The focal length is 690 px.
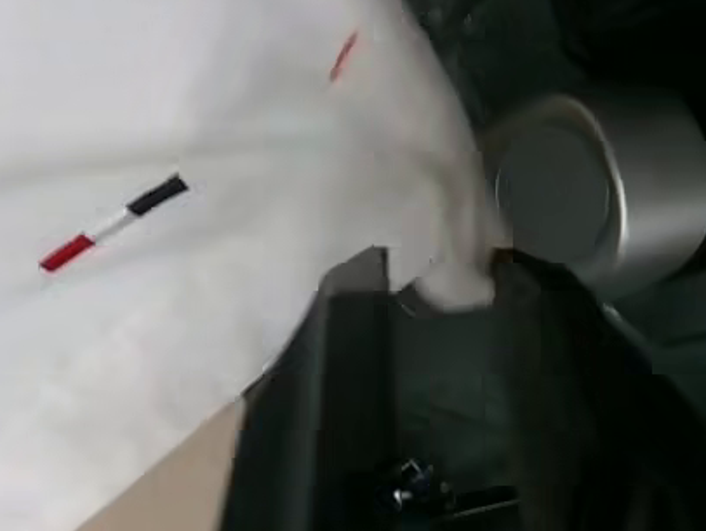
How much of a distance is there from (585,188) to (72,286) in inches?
8.12

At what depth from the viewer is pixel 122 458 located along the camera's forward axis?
0.154 metres

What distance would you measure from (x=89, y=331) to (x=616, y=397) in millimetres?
113

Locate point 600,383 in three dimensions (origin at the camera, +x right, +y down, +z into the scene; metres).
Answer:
(0.025, 0.012, 0.071)

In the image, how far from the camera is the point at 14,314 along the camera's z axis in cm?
14.9

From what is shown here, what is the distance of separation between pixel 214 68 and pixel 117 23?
2.3 cm

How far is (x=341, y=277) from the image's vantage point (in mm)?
90

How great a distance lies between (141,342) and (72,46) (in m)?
0.064

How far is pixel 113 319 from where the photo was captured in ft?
0.480

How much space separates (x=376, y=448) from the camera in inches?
2.69

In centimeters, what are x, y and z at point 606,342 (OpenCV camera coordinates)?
(2.8, 0.9, 7.7)

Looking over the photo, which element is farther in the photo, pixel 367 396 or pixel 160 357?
pixel 160 357

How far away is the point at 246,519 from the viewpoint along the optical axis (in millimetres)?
64

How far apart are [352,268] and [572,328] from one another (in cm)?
3.0

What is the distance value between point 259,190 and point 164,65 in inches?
1.30

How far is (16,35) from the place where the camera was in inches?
5.67

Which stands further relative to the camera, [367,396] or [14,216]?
[14,216]

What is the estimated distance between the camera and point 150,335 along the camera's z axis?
5.76 inches

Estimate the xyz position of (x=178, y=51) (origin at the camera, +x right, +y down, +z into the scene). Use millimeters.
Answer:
(-36, -44, 142)

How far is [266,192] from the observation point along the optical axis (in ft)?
0.463
